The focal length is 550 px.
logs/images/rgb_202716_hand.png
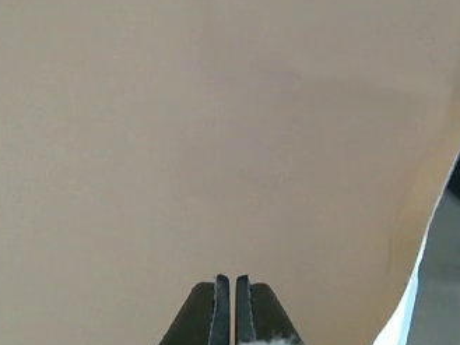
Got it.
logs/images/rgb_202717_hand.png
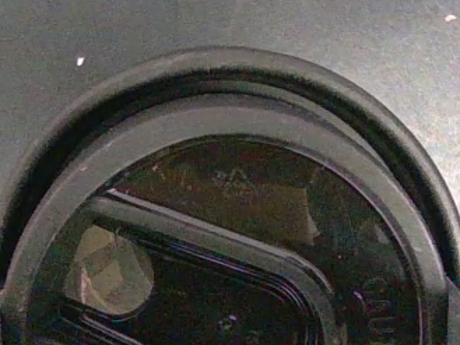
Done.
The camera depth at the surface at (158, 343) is 3.6 inches.
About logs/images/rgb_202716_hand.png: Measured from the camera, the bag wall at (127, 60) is 6.4 inches away.
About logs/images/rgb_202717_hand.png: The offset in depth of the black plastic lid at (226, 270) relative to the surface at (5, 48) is -3.7 inches.
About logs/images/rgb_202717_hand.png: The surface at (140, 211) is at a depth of 3.4 inches.
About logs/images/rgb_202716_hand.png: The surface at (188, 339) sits 2.9 inches from the camera.
